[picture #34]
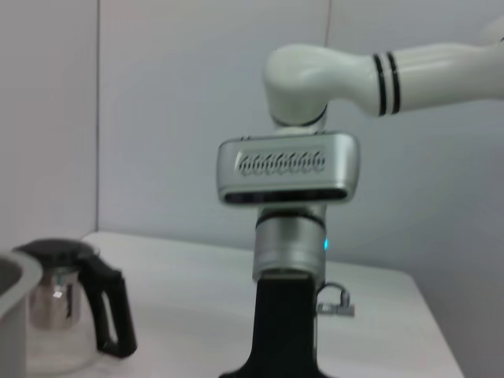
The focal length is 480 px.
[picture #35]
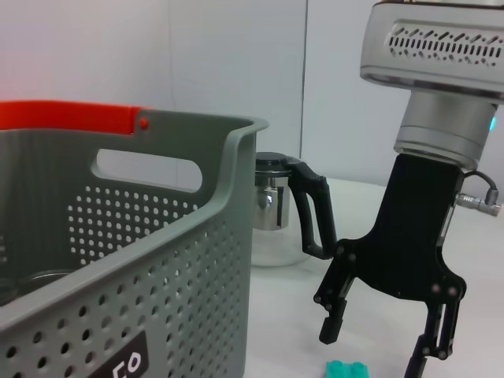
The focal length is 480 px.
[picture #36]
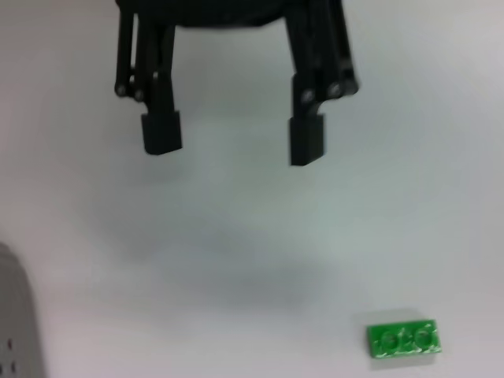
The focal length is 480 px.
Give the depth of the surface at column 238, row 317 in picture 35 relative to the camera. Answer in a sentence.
The distance from the camera to the surface at column 238, row 317 in picture 35 is 32 cm.
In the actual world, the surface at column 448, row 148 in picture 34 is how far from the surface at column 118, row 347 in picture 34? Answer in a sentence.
The Euclidean distance from the surface at column 448, row 148 in picture 34 to the surface at column 118, row 347 in picture 34 measures 61 cm.
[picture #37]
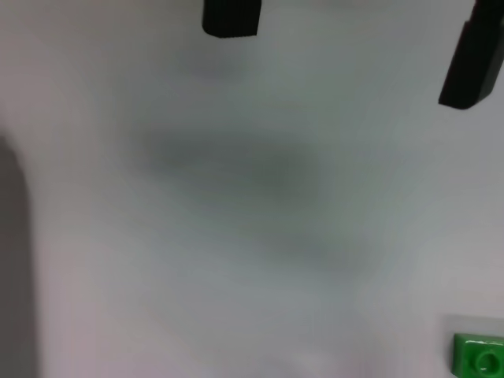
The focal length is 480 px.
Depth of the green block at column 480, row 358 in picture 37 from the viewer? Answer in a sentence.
The camera's distance to the green block at column 480, row 358 in picture 37 comes out to 17 cm.
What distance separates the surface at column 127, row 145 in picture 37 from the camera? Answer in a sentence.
Looking through the camera, the surface at column 127, row 145 in picture 37 is about 20 cm away.
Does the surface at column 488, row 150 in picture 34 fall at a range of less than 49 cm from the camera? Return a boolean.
false
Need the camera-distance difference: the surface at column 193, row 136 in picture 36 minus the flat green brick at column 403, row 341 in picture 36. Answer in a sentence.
The difference in camera distance, the surface at column 193, row 136 in picture 36 minus the flat green brick at column 403, row 341 in picture 36, is 5 cm.
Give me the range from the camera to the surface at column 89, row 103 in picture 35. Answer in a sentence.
Measured from the camera, the surface at column 89, row 103 in picture 35 is 40 cm away.
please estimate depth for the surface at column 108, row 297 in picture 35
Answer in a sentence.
Looking through the camera, the surface at column 108, row 297 in picture 35 is about 20 cm away.
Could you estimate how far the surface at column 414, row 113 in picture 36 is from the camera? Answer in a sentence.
From where the picture was taken, the surface at column 414, row 113 in picture 36 is about 27 cm away.
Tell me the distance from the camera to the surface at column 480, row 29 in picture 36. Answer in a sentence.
In camera coordinates, the surface at column 480, row 29 in picture 36 has a depth of 28 cm.
